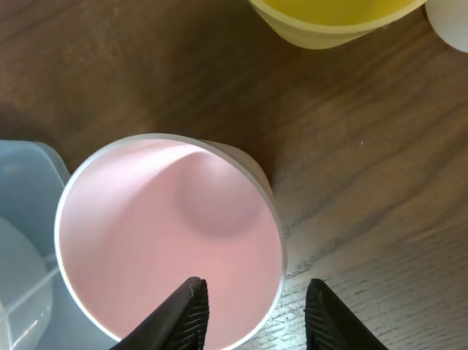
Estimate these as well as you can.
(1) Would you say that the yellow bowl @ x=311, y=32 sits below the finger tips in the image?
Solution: No.
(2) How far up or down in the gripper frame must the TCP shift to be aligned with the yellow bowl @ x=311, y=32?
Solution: Up by 71 mm.
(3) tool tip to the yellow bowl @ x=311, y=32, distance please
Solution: 80 mm.
